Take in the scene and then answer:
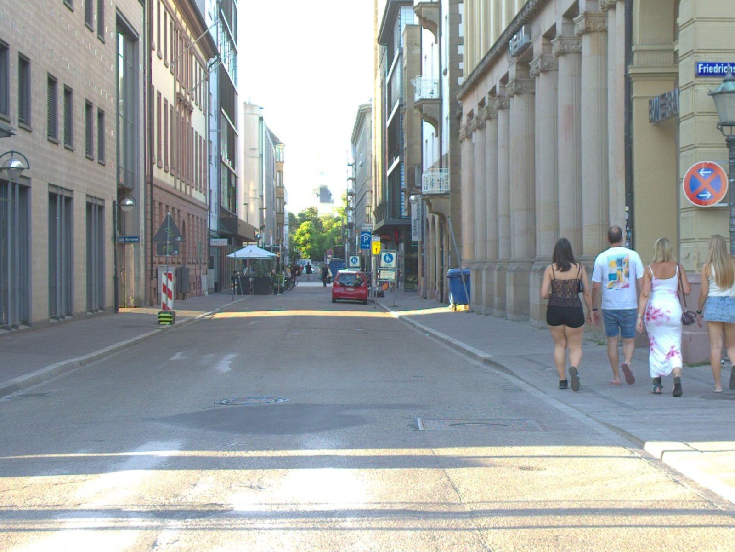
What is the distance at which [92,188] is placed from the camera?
41.8m

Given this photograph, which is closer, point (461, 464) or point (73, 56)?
point (461, 464)

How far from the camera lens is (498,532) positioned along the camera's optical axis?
8575 mm

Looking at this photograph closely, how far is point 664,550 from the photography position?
26.1 feet

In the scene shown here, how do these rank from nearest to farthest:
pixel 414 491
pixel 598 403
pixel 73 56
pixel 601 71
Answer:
pixel 414 491, pixel 598 403, pixel 601 71, pixel 73 56

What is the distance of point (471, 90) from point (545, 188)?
14.8 meters

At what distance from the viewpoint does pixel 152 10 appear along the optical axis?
55.8 meters

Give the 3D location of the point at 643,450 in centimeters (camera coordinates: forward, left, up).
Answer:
(1227, -215, -135)

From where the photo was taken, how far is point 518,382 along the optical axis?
1921cm

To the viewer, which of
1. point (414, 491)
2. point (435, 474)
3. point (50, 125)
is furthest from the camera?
point (50, 125)

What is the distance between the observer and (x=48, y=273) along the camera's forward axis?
3544cm

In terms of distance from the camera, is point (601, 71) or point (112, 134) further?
point (112, 134)

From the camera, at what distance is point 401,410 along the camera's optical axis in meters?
15.3

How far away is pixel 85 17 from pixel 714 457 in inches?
1266

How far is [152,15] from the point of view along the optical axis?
55928mm

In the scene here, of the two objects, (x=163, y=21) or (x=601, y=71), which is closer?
(x=601, y=71)

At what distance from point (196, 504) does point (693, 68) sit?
56.1ft

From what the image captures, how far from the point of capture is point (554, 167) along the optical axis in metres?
34.6

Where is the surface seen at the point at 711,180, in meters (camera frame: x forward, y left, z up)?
(20.56, -4.50, 1.24)

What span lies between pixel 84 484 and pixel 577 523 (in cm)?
340

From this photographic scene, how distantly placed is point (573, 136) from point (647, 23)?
31.1 ft

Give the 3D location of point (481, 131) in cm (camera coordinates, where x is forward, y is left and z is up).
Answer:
(5203, -378, 474)

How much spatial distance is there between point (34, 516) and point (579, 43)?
78.0 feet
